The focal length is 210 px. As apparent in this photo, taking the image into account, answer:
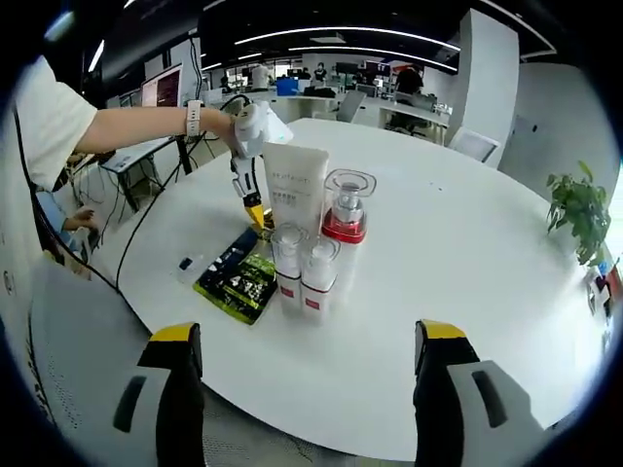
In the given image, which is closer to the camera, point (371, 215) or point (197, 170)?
point (371, 215)

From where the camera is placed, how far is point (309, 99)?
249.7cm

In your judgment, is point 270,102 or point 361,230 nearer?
point 361,230

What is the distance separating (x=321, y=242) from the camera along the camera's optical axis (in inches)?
6.67

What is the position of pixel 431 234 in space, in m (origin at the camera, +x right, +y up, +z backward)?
(0.236, -0.002, -0.345)

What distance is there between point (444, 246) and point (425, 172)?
0.339 m

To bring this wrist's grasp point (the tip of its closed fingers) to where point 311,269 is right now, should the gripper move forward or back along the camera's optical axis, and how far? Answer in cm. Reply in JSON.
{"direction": "forward", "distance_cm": 4.1}

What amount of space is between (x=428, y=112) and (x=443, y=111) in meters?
1.866

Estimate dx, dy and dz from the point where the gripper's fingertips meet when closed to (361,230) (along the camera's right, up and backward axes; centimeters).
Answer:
(3.3, 5.9, -4.1)

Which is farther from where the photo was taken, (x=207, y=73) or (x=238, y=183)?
(x=207, y=73)

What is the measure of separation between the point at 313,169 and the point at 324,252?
65 millimetres

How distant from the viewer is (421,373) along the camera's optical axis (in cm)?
7.0

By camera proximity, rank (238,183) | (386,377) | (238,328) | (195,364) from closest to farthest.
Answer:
(195,364) → (386,377) → (238,328) → (238,183)

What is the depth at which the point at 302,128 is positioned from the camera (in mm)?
870

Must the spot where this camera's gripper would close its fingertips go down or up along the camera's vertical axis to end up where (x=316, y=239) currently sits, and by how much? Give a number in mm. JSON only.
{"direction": "up", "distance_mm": 51}

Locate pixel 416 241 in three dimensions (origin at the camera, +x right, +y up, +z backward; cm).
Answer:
(19.2, -1.4, -33.3)

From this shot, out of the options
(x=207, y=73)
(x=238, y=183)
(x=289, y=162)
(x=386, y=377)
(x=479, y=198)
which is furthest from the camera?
(x=207, y=73)

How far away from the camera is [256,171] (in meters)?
0.530

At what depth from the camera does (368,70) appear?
3.445 meters

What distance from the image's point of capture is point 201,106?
241 millimetres

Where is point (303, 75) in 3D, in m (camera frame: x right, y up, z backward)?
(-0.147, 4.320, -4.387)

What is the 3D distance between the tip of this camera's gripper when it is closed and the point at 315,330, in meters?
0.115

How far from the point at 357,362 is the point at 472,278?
248 mm

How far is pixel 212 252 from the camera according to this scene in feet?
1.037

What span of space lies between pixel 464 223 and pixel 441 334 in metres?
0.418

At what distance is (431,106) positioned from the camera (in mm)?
2548

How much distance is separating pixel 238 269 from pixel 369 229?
230mm
